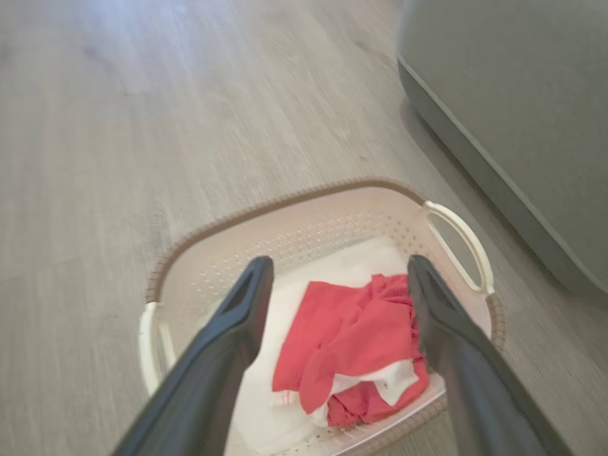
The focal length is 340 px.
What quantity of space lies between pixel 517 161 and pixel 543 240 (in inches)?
4.35

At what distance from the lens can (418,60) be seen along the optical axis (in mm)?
502

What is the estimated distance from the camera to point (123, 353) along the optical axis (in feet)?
1.41

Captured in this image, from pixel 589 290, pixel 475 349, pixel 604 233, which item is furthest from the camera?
pixel 589 290

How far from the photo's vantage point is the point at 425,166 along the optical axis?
58.7 cm

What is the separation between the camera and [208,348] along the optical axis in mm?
78

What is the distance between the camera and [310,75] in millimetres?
704

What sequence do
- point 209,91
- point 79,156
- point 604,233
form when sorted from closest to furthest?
point 604,233, point 79,156, point 209,91

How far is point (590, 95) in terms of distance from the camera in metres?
0.29

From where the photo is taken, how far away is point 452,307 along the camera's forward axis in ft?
0.27

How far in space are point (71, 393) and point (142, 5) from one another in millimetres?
824

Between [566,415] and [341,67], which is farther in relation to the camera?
[341,67]

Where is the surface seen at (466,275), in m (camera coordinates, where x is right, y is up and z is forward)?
(0.167, -0.050, 0.332)

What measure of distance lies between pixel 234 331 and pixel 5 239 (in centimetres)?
58.1

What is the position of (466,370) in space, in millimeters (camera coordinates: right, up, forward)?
(34, -30, 68)

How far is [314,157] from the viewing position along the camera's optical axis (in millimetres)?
591

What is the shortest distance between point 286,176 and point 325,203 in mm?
209

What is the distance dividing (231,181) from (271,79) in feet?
0.88

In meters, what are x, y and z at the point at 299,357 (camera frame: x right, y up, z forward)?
(-0.004, -0.133, 0.355)

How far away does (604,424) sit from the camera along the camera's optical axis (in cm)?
38.1

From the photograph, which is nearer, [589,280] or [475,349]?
[475,349]

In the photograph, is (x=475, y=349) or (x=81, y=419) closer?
(x=475, y=349)

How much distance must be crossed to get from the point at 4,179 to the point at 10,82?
242mm
